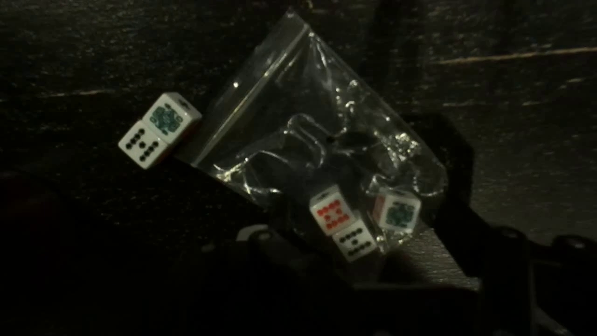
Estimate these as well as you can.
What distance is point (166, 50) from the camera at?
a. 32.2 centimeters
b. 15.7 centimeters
b. 15.7 centimeters
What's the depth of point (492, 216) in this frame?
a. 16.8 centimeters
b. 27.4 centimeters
a. 16.8 centimeters
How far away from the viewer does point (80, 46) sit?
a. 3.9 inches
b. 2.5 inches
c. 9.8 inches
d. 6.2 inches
d. 6.2 inches
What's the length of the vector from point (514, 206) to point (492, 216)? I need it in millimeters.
11 millimeters
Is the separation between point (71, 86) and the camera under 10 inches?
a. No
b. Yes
b. Yes
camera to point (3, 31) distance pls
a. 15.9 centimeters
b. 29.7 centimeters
a. 15.9 centimeters
